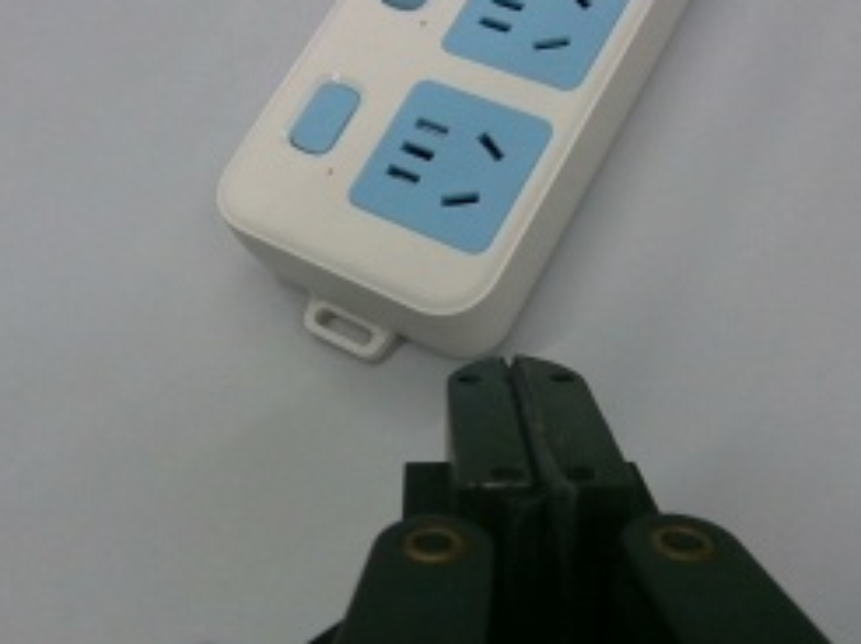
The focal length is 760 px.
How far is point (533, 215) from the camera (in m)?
0.155
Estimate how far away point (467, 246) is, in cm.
15.4
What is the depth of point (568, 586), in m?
0.079
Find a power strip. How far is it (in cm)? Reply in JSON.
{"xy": [425, 148], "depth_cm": 16.3}
